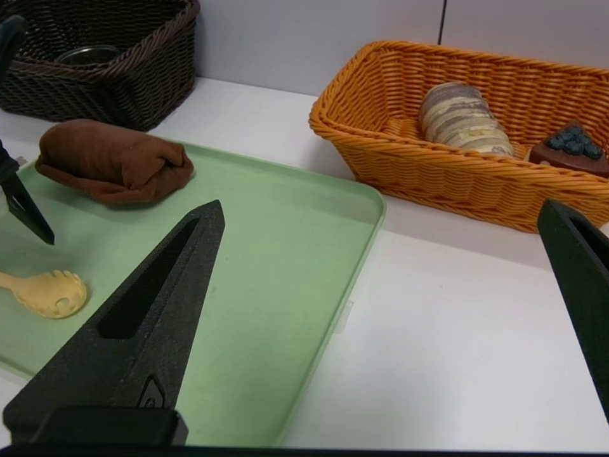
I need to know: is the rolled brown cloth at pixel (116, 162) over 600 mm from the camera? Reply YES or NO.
NO

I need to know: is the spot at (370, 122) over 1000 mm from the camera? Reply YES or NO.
NO

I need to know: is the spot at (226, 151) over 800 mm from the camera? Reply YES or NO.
NO

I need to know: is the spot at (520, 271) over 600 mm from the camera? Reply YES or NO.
NO

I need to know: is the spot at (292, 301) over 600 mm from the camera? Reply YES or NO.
NO

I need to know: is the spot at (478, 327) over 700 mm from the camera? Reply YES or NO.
NO

